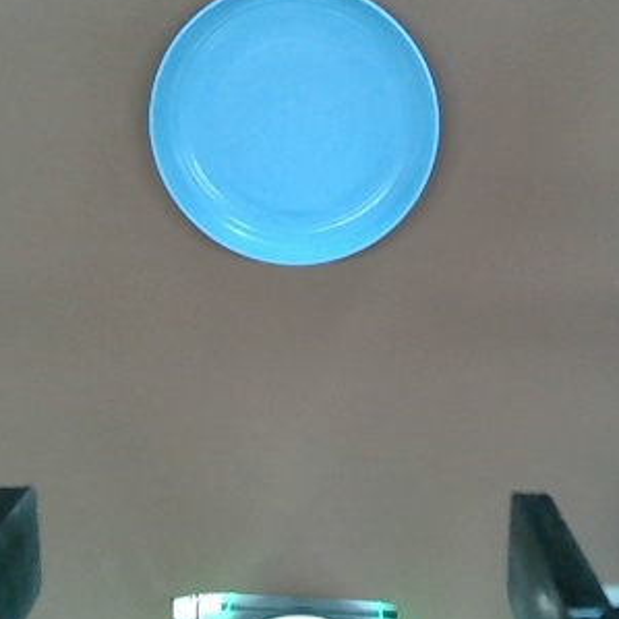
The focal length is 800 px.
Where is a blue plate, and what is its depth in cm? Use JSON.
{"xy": [295, 108], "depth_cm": 56.6}
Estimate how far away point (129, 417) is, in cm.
63.8
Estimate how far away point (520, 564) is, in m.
0.14
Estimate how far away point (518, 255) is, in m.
0.60
